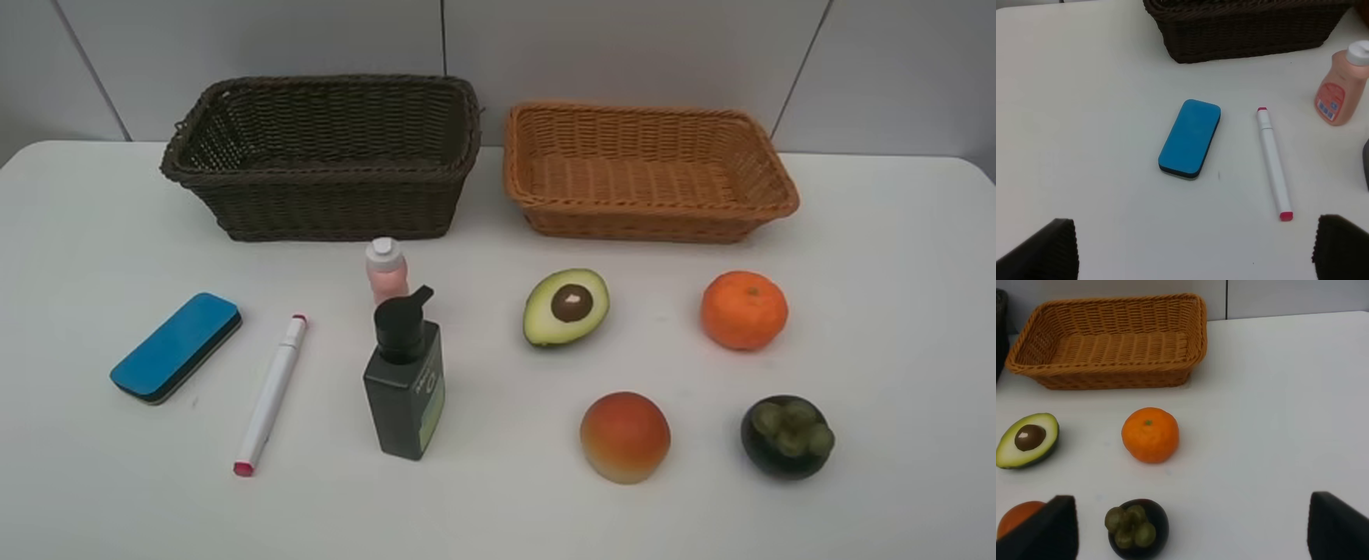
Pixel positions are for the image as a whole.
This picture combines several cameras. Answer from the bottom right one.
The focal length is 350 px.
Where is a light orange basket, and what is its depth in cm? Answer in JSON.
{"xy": [1107, 344], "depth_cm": 65.6}
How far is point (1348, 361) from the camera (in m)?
0.557
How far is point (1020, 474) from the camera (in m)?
0.472
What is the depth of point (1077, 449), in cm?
49.2
